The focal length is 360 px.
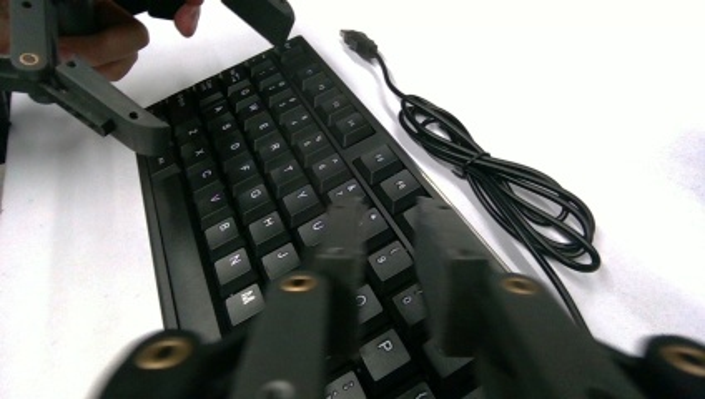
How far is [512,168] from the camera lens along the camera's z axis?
0.550 ft

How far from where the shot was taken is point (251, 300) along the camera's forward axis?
14.2 cm

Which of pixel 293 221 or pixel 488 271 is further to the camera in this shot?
pixel 293 221

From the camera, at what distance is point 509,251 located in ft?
0.508

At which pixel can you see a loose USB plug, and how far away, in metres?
(358, 40), 0.252 metres

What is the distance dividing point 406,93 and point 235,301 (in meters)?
0.157

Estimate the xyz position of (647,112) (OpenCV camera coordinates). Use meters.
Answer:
(0.154, -0.046, 0.185)

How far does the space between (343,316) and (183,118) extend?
19.0 centimetres

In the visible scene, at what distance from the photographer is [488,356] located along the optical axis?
68 millimetres

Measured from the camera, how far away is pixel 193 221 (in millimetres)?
174

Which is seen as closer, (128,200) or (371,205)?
(371,205)

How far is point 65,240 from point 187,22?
0.145 metres

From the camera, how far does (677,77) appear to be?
0.195 metres

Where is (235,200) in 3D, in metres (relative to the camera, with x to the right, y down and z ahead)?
(-0.057, 0.000, 0.177)

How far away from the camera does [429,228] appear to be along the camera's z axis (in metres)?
0.088

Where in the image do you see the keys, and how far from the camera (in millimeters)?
(301, 197), 166 millimeters

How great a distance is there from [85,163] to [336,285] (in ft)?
0.788

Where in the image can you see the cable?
(499,192)

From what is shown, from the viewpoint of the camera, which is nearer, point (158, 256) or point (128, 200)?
point (158, 256)

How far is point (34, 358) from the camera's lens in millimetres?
164
